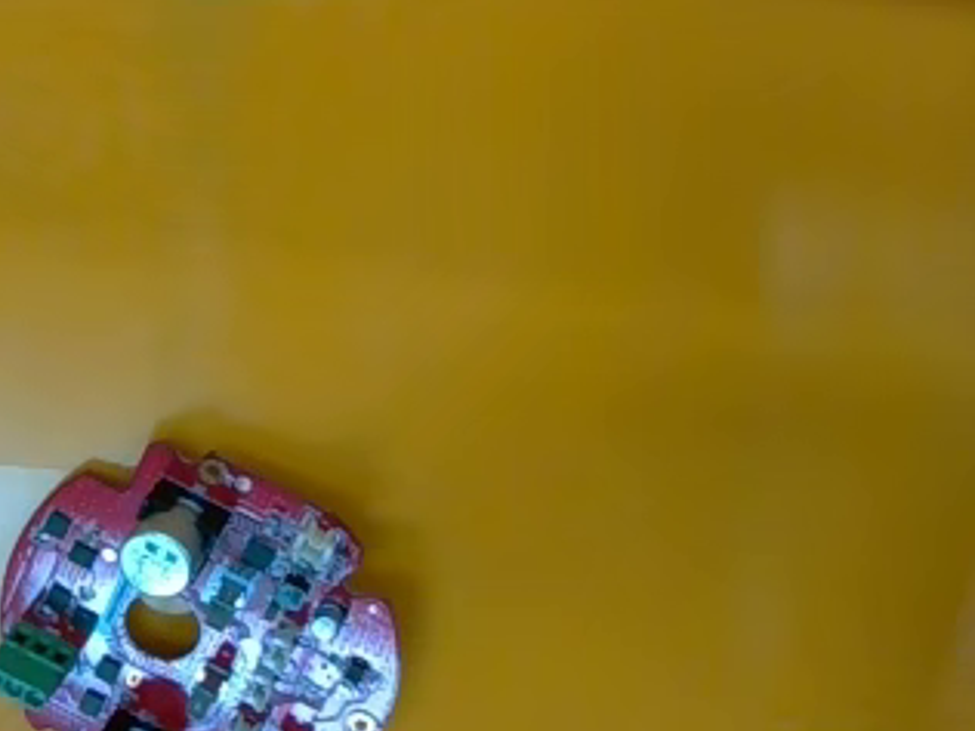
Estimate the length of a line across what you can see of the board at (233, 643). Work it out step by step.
Real size ≈ 9.2 cm
Edges: (13, 551), (394, 711)
Size in the image = √((394 − 13)² + (711 − 551)²) = 413 px
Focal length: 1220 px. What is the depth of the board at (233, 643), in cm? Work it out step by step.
Distance = focal length × real size / size in the image = 1220 × 9.2 / 413 = 27.2 cm
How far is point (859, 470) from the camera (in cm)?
27.1
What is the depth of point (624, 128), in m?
0.240
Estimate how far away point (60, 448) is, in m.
0.261
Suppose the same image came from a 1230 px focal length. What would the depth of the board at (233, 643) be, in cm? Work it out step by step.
Distance = focal length × real size / size in the image = 1230 × 9.2 / 413 = 27.4 cm
